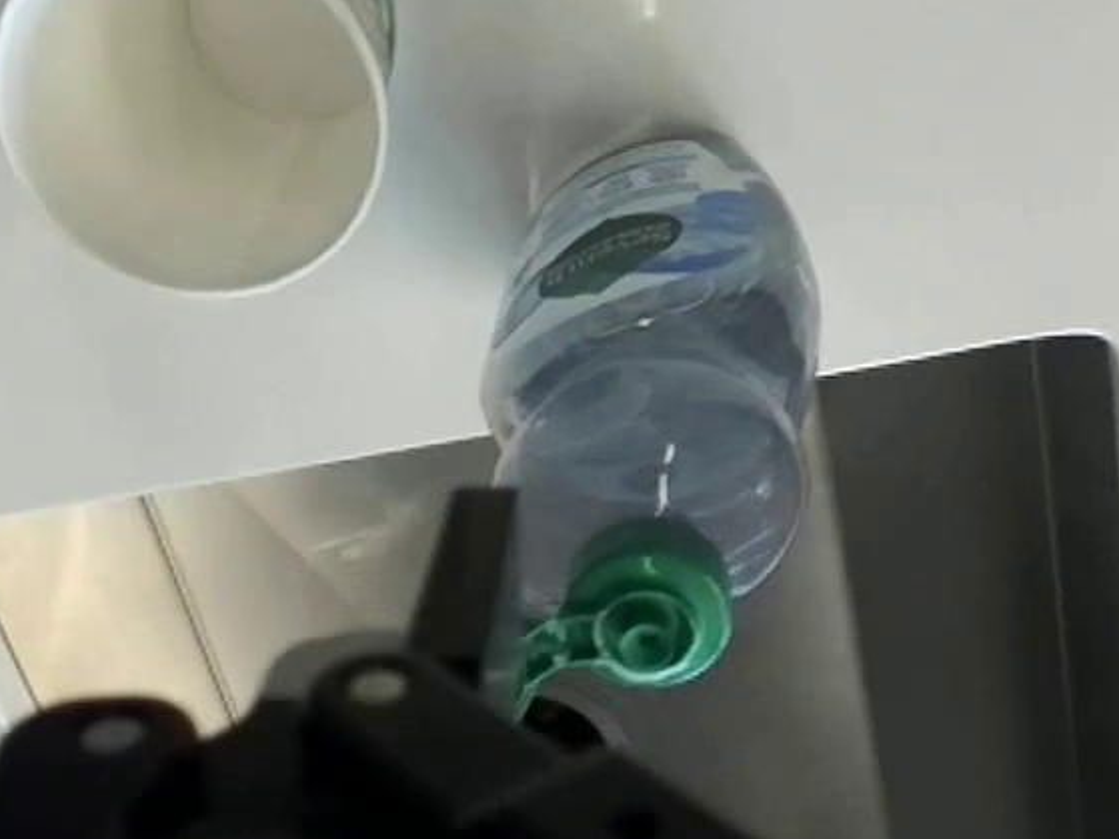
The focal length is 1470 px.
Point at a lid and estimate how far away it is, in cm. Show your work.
Location: (635, 629)
Endpoints: (601, 534), (629, 686)
Span in the image = sqrt((629 - 601)^2 + (686 - 534)^2) = 155 px
Real span: about 2.7 cm
Distance = focal length * real span / span in the image = 1470 * 2.7 / 155 = 25.6 cm
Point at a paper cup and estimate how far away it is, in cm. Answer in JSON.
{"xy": [191, 43], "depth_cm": 42.3}
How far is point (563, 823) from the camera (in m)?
0.091
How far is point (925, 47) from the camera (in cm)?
43.1
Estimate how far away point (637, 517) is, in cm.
26.8
